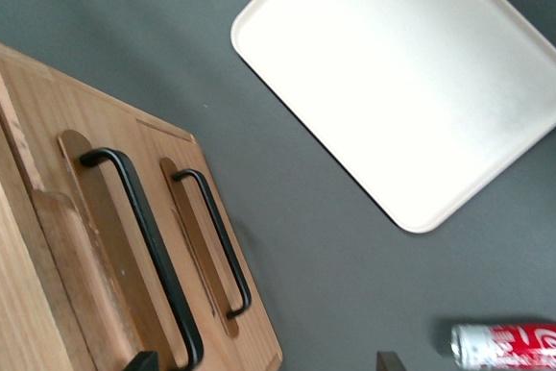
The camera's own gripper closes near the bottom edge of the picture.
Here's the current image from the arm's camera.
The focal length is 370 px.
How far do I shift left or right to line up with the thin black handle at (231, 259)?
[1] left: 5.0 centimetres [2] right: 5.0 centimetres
[1] left: 5.0 centimetres
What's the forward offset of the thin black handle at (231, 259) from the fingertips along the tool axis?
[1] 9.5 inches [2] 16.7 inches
[1] 9.5 inches
